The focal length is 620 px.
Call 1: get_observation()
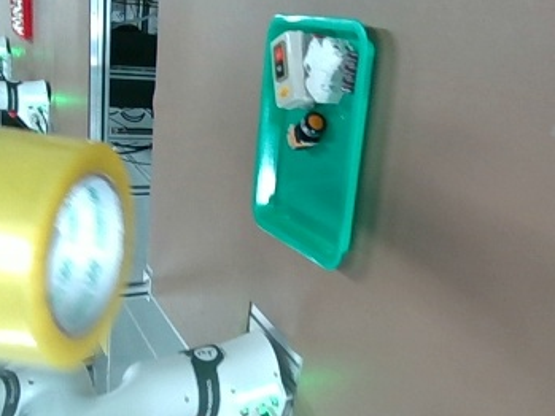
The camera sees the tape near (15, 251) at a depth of 239 mm.
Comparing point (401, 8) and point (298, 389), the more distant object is point (298, 389).
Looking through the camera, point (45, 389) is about 901 mm away.
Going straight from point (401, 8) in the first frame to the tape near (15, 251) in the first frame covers 613 mm.
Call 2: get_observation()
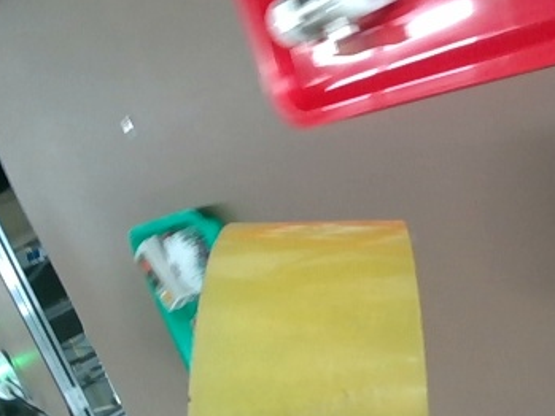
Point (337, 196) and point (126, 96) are 396 mm apart.
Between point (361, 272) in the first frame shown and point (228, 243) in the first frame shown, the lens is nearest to point (361, 272) in the first frame shown.
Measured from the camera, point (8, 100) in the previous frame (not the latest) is 2621 mm away.
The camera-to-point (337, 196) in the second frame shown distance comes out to 595 mm.
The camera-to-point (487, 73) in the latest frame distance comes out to 391 mm.
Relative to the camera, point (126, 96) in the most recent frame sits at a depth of 865 mm.
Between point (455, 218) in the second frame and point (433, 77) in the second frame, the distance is 120 mm.
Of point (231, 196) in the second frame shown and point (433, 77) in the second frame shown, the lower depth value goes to point (433, 77) in the second frame shown.
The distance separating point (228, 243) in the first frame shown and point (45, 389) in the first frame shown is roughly 442 mm.
